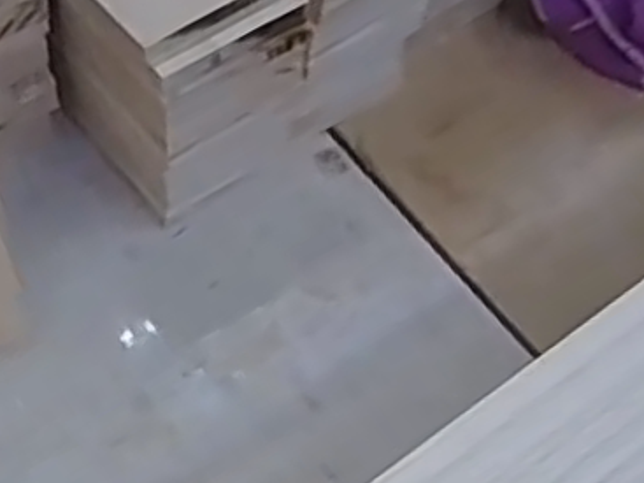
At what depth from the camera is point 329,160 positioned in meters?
0.563

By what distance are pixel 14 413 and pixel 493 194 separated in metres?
0.251

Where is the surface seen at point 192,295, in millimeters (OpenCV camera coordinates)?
(-60, 25, 509)

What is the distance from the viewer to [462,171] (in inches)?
22.17

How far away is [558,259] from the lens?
1.763ft

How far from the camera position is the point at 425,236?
1.786ft

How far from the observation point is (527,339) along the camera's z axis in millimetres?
514

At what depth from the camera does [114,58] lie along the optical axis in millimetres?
479

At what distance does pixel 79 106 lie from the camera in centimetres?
53.9

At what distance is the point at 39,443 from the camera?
0.456 meters

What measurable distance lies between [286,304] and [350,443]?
7.3cm

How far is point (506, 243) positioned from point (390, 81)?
105 millimetres

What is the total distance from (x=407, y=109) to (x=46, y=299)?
20.7cm

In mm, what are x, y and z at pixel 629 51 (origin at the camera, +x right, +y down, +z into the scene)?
(147, -92, 595)

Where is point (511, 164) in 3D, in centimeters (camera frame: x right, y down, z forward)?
(8.9, -3.7, 57.2)

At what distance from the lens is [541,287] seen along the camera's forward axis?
20.77 inches

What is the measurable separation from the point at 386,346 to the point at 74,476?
0.151 m
